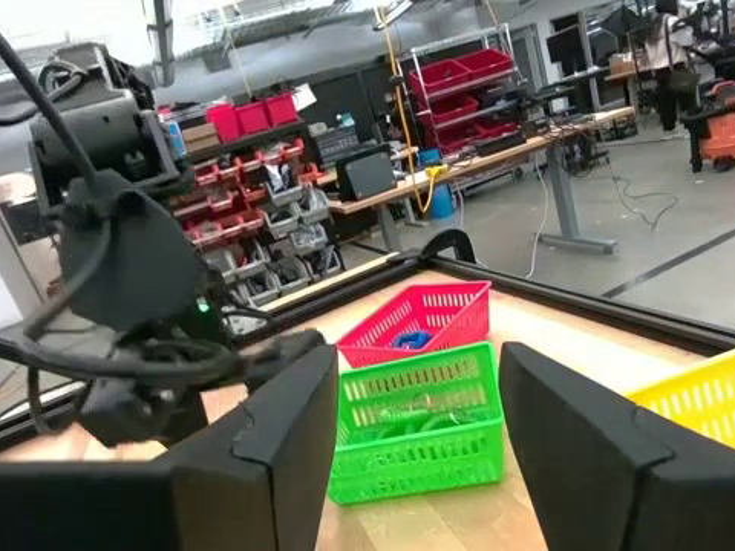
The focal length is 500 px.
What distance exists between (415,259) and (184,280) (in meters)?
0.618

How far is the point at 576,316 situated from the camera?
1.709ft

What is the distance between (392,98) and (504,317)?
479.9 centimetres

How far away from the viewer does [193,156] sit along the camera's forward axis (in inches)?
85.85

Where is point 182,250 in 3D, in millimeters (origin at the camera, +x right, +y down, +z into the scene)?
(-95, -13, 255)

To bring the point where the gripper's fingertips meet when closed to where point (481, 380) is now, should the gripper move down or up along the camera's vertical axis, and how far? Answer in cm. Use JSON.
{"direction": "down", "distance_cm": 6.9}

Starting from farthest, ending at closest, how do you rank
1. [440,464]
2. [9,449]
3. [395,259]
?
[395,259] → [9,449] → [440,464]

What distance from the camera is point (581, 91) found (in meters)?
4.886

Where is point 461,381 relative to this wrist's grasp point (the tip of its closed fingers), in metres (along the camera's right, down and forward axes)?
(0.069, 0.071, 0.309)

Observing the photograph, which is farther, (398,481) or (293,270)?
(293,270)

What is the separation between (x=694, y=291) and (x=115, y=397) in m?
2.474

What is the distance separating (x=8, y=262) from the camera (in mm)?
4593

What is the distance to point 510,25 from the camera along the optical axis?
16.208 feet

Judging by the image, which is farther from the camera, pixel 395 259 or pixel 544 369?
pixel 395 259

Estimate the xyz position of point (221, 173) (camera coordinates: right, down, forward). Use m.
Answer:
(-0.658, -0.458, 2.223)

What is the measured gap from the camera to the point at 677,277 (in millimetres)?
2333

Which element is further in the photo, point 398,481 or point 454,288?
point 454,288

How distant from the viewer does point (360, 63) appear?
4942 millimetres

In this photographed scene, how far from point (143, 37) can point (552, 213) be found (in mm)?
3613

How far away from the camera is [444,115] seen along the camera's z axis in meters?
5.069

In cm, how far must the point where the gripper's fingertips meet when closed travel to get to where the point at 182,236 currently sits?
18.1

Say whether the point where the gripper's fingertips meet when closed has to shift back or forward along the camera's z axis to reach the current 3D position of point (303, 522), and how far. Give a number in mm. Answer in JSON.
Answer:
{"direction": "back", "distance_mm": 33}

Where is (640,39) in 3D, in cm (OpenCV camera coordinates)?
(274.8, -237.9, 493.0)

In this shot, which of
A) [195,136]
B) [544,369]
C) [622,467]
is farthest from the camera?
[195,136]

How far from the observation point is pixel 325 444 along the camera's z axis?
88 millimetres

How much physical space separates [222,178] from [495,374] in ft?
6.730

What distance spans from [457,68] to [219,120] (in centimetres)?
348.5
